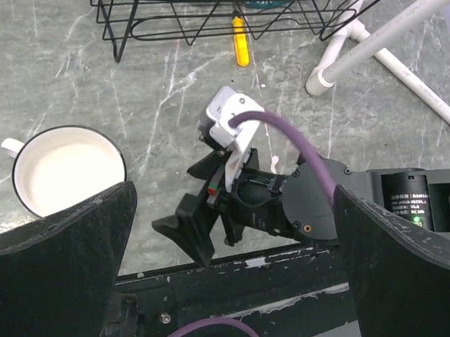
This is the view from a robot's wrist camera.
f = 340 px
If someone accidentally deleted half the image and the white handled cup vanished, which half went, left or right?
left
Seen from the camera, would moving leftward make the gripper's sideways miss of the white handled cup worse?
no
